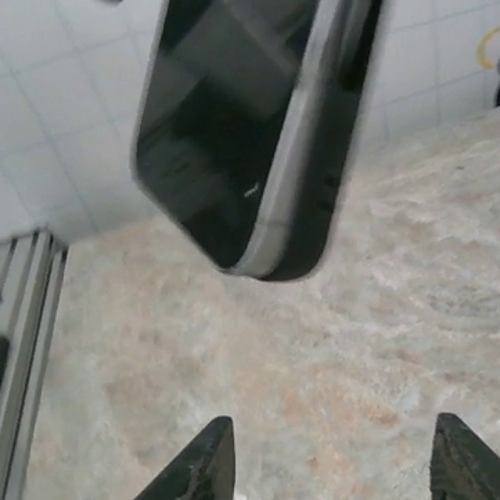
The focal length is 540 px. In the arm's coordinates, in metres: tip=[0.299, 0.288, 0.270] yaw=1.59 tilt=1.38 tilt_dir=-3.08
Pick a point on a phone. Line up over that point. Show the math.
Phone: pixel (261, 56)
Where the gripper would land: below the picture
Error right in the picture ≈ -0.004 m
Error up in the picture ≈ 0.049 m
Picture right, in the arm's axes = (cos(yaw), sin(yaw)) = (cos(1.59), sin(1.59)) = (-0.019, 1.000)
Picture up, in the arm's axes = (-sin(yaw), cos(yaw)) = (-1.000, -0.019)
Move = error right × picture right + error up × picture up = -0.004 × (-0.019, 1.000) + 0.049 × (-1.000, -0.019) = (-0.049, -0.005) m
Target = tip + move = (0.299, 0.288) + (-0.049, -0.005) = (0.250, 0.283) m
Distance to move = √((-0.049)² + (-0.005)²) = 0.049 m
Lined up before the move (within 0.02 m)? 0.049 ≥ 0.02, so no
